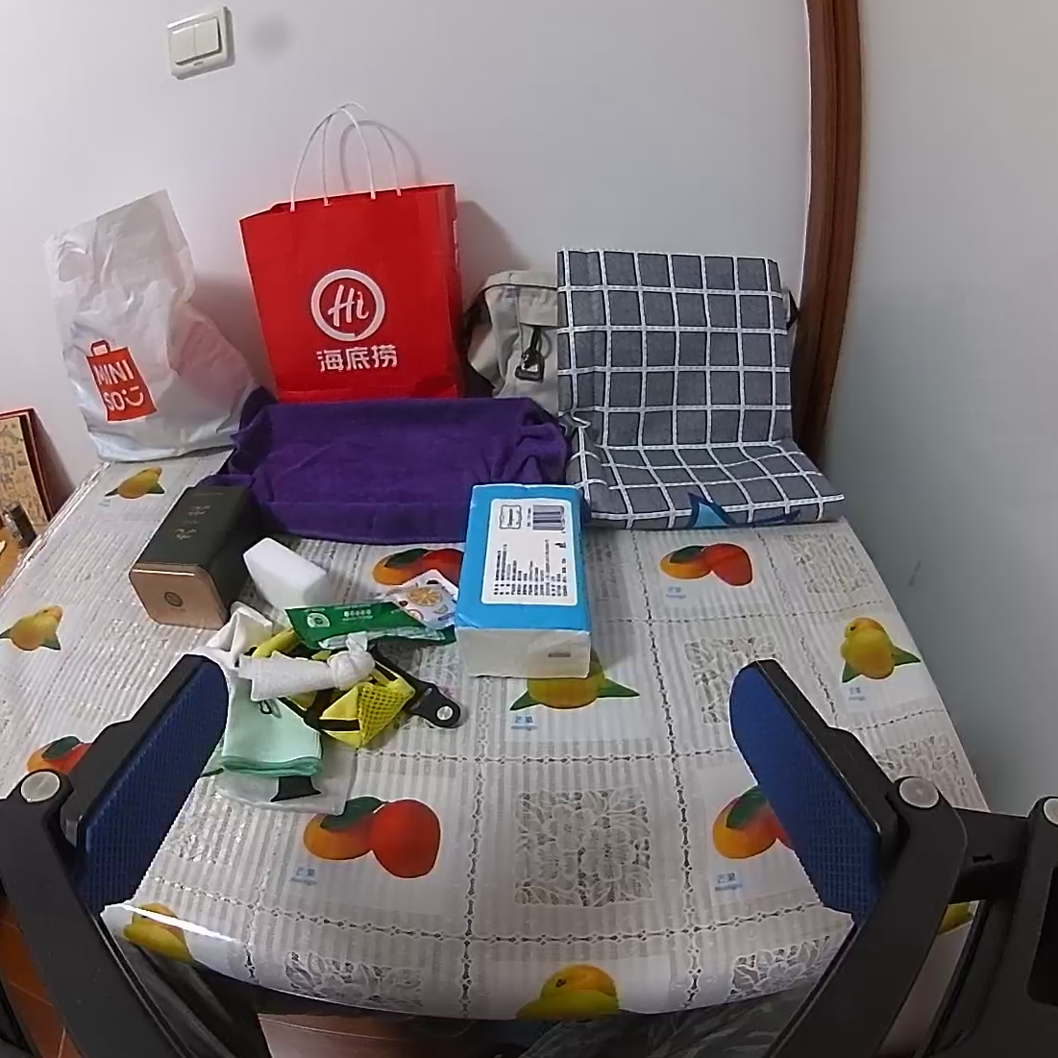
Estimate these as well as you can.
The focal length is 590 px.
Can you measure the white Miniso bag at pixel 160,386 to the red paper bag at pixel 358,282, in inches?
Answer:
Close to 10.1 in.
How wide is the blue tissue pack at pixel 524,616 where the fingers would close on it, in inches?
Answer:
I'd estimate 3.4 in.
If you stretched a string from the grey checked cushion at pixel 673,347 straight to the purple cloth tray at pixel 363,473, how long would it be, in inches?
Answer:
My estimate is 14.0 in.
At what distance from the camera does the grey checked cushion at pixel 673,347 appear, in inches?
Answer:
That's 23.4 in.
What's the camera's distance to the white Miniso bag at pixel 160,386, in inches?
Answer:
Its depth is about 23.6 in.
